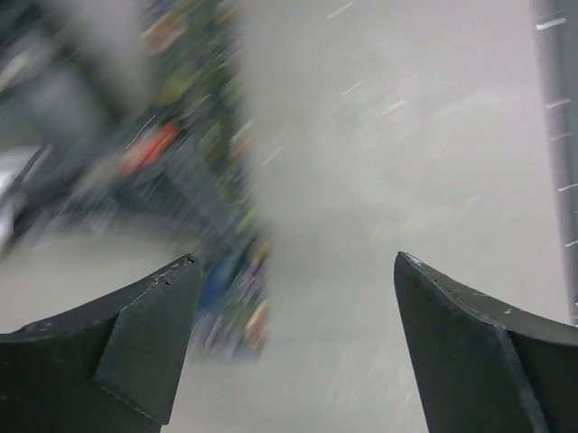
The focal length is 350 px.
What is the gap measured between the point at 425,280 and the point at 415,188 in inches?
5.61

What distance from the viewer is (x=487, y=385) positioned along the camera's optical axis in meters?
0.075

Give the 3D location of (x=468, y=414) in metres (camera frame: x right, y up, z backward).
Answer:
(0.042, -0.048, -0.084)

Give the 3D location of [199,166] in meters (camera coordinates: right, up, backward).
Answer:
(-0.053, 0.029, -0.199)

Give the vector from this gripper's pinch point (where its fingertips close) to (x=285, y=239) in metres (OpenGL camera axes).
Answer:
(-0.006, 0.003, -0.099)

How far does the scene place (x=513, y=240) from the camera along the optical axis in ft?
0.775

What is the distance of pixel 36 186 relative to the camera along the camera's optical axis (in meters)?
0.182

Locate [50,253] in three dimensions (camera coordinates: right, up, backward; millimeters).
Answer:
(-183, -28, -262)

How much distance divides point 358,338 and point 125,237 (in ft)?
0.599

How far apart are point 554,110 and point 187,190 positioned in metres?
0.245

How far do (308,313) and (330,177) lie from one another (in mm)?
97

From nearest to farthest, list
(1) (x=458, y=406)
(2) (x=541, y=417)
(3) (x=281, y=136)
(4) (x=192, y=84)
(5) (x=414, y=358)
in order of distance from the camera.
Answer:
(2) (x=541, y=417) → (1) (x=458, y=406) → (5) (x=414, y=358) → (4) (x=192, y=84) → (3) (x=281, y=136)

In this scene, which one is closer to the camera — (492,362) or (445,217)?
(492,362)

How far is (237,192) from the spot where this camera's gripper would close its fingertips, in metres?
0.094

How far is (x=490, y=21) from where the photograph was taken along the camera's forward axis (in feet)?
0.775

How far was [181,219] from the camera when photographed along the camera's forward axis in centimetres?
22.1

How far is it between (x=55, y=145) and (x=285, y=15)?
0.172 m

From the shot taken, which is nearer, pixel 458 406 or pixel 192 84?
pixel 458 406

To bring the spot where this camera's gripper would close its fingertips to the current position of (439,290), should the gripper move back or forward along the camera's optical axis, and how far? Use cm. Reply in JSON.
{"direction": "back", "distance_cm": 4.8}

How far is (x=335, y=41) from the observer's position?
0.245m

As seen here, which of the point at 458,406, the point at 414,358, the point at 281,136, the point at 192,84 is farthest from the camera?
the point at 281,136

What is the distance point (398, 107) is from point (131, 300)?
21.2 centimetres

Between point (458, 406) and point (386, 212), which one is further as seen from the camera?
point (386, 212)

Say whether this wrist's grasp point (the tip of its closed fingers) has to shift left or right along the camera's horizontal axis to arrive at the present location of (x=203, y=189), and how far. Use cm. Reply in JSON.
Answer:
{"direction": "left", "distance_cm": 5.4}

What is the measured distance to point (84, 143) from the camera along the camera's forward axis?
17.3cm

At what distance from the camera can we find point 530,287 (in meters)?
0.236

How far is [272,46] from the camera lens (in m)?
0.248
